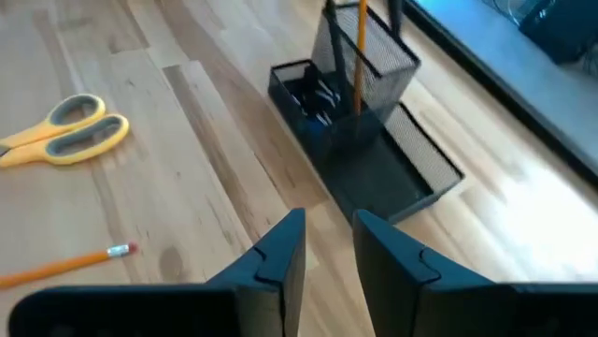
Which vertical line of a 3x3 composition grid lies farther from the scissors: left or right?
Right

To slide the scissors to the nearest side edge of the photo, which way should it move, right or left?
Left

